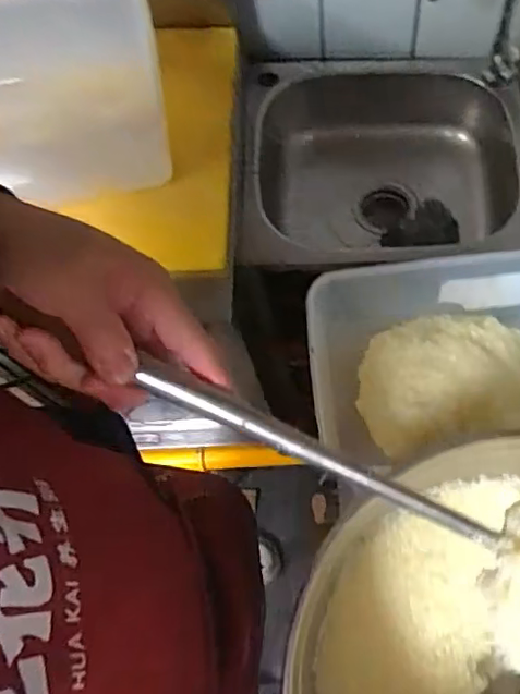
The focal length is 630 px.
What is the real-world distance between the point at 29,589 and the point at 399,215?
2.797 ft

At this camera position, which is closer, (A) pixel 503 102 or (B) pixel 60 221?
(B) pixel 60 221

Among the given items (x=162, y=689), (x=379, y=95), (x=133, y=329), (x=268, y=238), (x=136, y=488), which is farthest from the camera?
(x=379, y=95)

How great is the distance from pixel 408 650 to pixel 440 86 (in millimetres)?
823

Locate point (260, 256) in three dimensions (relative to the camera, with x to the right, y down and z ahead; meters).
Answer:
(0.006, -0.122, 0.864)

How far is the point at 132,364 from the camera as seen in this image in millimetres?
351

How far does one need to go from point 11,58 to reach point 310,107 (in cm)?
42.5

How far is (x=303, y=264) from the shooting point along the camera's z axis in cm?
85.0

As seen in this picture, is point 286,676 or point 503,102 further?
point 503,102

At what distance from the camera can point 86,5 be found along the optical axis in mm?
843

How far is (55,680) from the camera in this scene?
31.1 cm

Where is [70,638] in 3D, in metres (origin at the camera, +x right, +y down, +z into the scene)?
(-0.088, 0.141, 0.326)

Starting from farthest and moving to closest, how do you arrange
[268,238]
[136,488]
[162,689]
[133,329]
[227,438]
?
[227,438] > [268,238] > [136,488] > [162,689] > [133,329]

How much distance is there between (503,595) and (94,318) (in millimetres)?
268

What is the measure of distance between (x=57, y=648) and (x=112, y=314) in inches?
6.55

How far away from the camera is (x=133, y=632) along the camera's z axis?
435mm

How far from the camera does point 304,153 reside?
1.071 metres

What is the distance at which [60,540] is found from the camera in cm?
34.8

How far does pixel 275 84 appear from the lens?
1004mm

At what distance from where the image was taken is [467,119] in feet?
3.246

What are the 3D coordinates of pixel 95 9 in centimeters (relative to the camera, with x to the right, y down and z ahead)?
(-19.8, -42.5, 84.7)

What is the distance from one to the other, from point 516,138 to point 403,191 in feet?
0.660
